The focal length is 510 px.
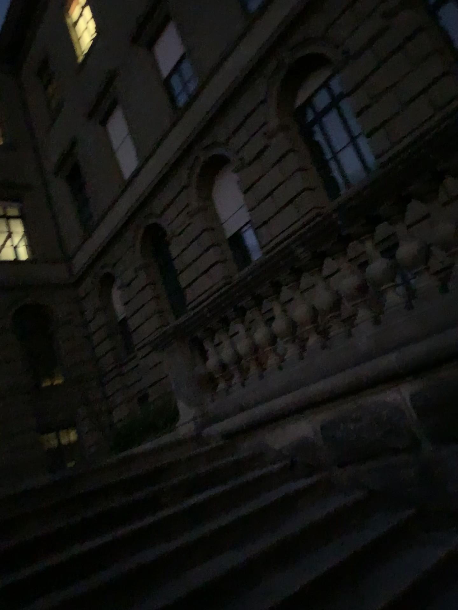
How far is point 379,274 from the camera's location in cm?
350

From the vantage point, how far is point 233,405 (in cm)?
466

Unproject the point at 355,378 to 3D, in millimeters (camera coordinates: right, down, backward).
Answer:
(855, 539, -3393)

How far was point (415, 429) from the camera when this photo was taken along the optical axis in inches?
123

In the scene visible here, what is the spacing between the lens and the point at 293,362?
416 centimetres

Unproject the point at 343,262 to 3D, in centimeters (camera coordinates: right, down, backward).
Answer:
(85, -27, -372)

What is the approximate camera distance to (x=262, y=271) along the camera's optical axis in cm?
425

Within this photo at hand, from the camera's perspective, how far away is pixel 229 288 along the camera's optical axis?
4.61 m

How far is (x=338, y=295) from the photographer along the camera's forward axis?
150 inches

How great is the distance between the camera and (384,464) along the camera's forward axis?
3307 millimetres

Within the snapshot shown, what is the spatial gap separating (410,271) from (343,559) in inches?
70.2

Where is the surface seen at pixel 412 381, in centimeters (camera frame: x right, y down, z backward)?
(115, 51, -314)

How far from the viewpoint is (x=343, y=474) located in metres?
3.51

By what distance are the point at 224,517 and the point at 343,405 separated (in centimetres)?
113
